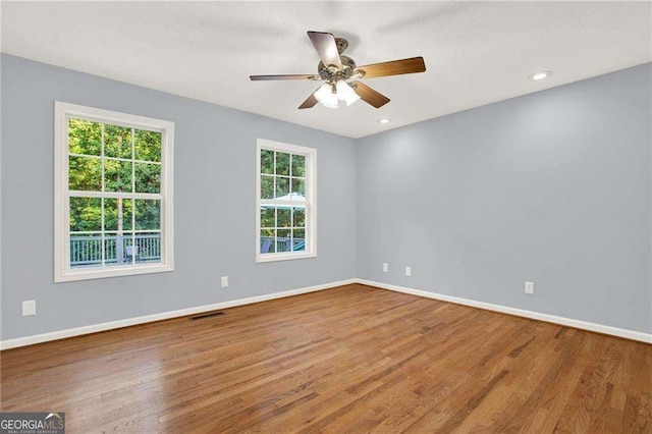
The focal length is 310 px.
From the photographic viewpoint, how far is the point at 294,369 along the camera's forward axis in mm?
2334

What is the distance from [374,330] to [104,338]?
2611 millimetres

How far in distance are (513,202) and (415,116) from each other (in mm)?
1732

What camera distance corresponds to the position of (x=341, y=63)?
2.35 m

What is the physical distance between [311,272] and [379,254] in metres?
1.20

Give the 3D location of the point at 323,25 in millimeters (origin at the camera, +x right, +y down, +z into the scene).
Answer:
(-19, -1413, 2264)

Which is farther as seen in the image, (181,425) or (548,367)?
(548,367)

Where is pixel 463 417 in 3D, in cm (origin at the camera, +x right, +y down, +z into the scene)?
(80, 117, 178)

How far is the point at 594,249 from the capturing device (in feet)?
10.2

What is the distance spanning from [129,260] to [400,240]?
145 inches

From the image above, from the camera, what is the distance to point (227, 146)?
13.1ft

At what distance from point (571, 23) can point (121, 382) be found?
412cm

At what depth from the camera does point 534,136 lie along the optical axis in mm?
3506

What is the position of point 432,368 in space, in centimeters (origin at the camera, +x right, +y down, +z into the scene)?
(82, 117, 237)

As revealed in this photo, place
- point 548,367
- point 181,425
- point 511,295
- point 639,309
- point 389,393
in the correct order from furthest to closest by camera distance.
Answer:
point 511,295, point 639,309, point 548,367, point 389,393, point 181,425

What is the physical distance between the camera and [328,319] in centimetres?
350

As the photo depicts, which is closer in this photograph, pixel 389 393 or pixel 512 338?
pixel 389 393

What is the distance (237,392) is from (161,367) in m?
0.76

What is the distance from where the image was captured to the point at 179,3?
205 centimetres

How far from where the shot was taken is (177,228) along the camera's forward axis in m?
3.59

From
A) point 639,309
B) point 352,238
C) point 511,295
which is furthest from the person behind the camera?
point 352,238

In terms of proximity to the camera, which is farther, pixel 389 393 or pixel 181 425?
pixel 389 393

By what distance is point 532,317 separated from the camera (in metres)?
3.50
